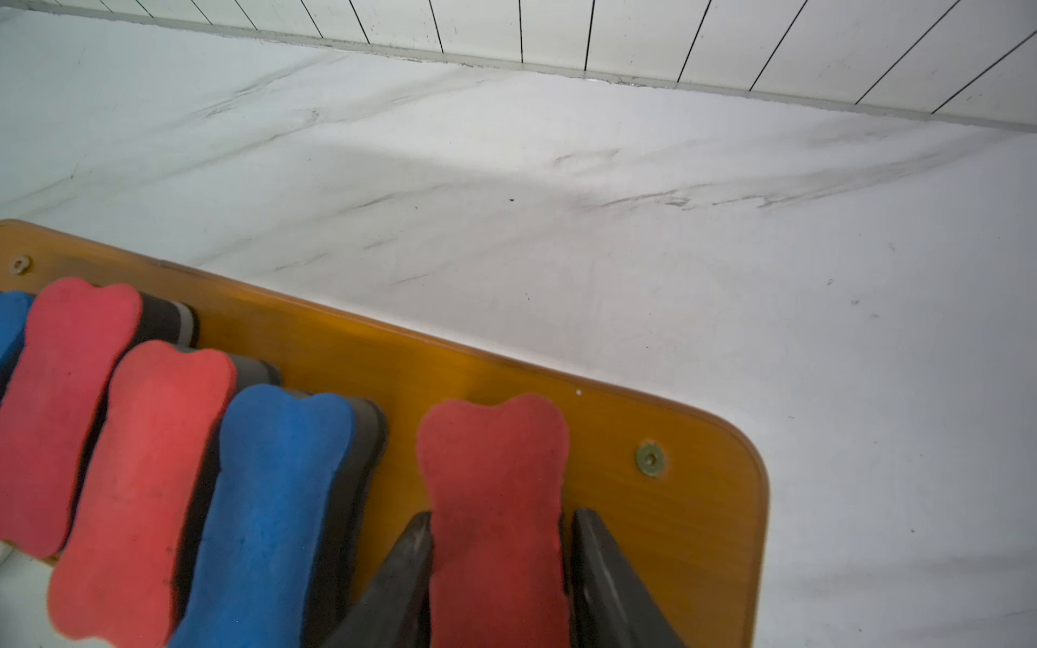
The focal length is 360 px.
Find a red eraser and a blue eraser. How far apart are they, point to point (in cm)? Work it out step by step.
Red eraser: pixel (477, 554), depth ≈ 8.0 cm
Blue eraser: pixel (300, 449), depth ≈ 9.1 cm
Offset across the image ≈ 4.9 cm
Depth offset = 9.1 − 8.0 = 1.1 cm
Straight-line distance = √(offset across the image² + depth offset²) = √(4.9² + 1.1²) = 5.0 cm
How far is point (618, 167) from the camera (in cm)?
28.5
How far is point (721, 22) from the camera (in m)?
0.26
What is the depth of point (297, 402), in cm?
9.4
